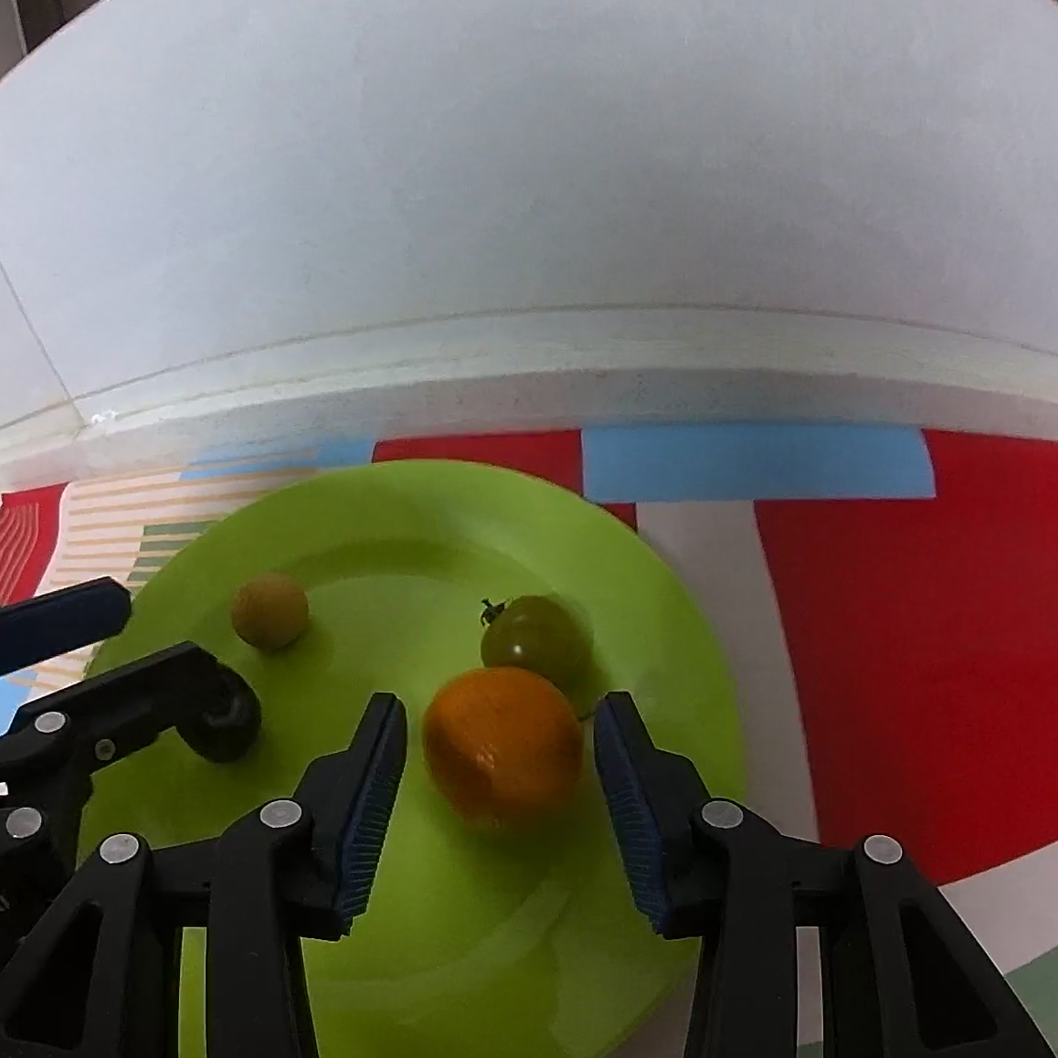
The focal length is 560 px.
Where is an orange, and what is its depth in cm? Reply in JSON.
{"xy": [502, 745], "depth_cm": 11.4}
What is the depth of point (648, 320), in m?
0.200
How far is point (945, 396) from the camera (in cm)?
18.5
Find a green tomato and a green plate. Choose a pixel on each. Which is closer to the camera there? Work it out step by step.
Green tomato: at (536, 642), depth: about 14.9 cm
Green plate: at (583, 951), depth: about 10.6 cm
Comparison: 10.6 < 14.9
Closer to the camera: green plate
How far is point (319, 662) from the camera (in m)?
0.178
